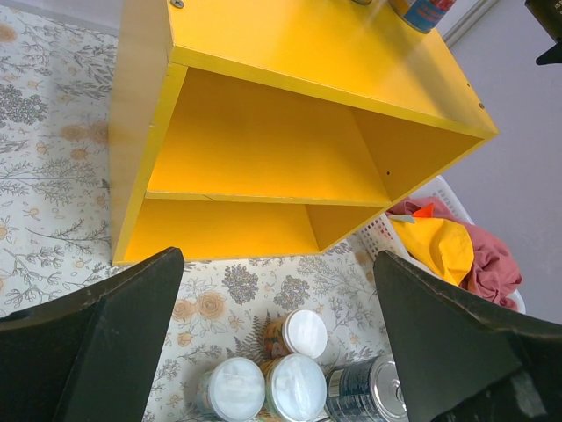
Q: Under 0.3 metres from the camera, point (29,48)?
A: nope
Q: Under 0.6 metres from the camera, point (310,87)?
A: yep
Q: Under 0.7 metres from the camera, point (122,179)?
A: yep
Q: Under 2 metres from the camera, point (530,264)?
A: yep
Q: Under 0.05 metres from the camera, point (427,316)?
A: nope
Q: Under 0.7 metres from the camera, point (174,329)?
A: yep
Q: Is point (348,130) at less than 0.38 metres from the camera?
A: nope
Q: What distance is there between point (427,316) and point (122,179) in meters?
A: 0.351 metres
